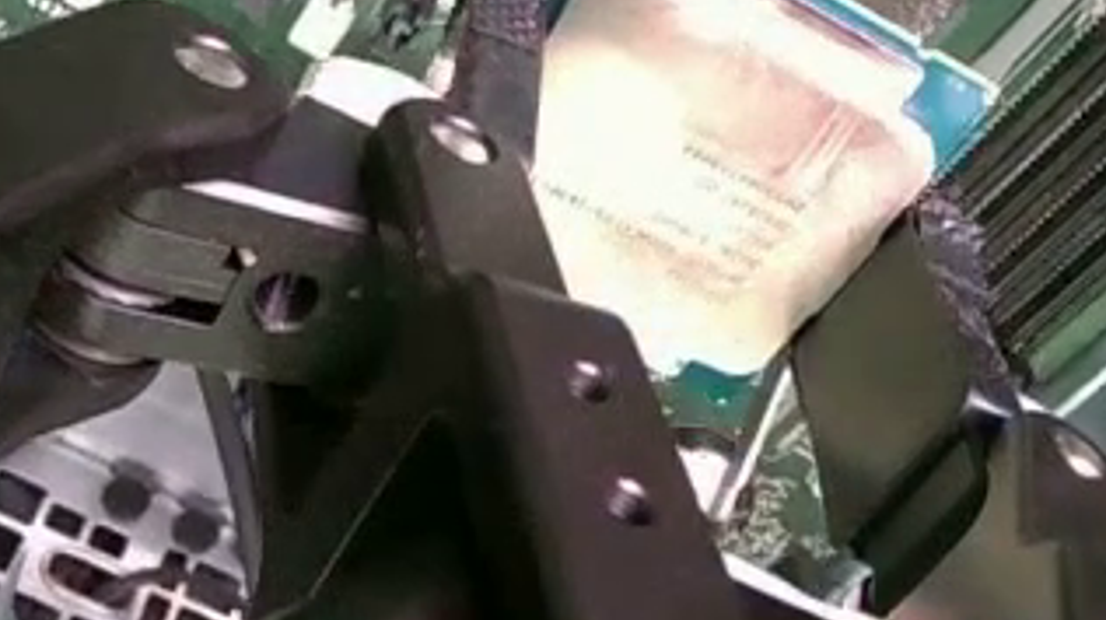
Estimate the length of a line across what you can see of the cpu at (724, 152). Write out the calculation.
Physical size ≈ 4.2 cm
Edge pixels: (553, 21), (861, 257)
Size in pixels = sqrt((861 - 553)^2 + (257 - 21)^2) = 388 px
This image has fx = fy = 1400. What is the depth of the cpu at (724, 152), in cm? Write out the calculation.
Distance from the camera = focal length * physical size / size in pixels = 1400 * 4.2 / 388 = 15.2 cm
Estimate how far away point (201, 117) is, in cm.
9.8
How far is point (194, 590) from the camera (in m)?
0.307
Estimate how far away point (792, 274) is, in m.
0.149
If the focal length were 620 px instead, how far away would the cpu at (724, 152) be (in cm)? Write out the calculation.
Distance from the camera = focal length * physical size / size in pixels = 620 * 4.2 / 388 = 6.7 cm
